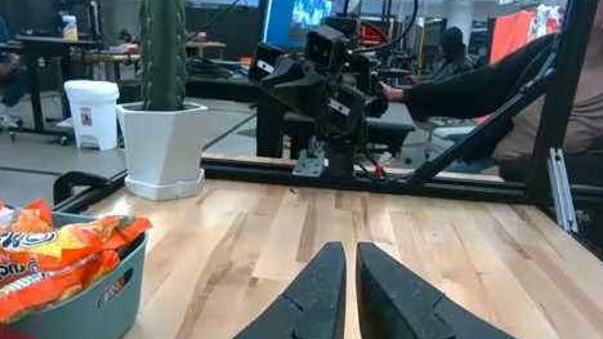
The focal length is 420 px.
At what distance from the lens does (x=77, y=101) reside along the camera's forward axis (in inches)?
142.10

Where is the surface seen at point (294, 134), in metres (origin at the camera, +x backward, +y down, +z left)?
(-1.168, -0.095, 0.019)

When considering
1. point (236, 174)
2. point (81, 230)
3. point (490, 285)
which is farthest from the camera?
point (236, 174)

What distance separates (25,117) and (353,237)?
4.693m

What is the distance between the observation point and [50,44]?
3.664m

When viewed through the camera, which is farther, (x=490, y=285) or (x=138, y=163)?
(x=138, y=163)

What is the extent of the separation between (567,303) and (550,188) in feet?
1.080

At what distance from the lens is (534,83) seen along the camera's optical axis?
0.682 meters

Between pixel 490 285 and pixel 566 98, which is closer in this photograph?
pixel 490 285

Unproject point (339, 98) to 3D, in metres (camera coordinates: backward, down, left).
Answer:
(-0.581, -0.097, -0.053)

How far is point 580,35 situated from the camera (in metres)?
0.649

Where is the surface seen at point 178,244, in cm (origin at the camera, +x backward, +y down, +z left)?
(-52.3, 9.4, 15.4)

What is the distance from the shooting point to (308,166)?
0.810 meters

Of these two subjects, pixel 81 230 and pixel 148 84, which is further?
pixel 148 84

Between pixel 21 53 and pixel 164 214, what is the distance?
12.976ft

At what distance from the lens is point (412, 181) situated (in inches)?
29.40

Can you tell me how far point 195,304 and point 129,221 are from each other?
104mm

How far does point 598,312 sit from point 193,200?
55.1cm

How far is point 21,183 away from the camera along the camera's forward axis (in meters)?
2.965

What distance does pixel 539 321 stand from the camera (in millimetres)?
402

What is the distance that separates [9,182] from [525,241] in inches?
133.00

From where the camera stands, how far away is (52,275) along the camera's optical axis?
27.2 centimetres

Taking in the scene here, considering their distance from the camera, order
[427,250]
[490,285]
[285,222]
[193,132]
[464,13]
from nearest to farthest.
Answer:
[490,285], [427,250], [285,222], [193,132], [464,13]
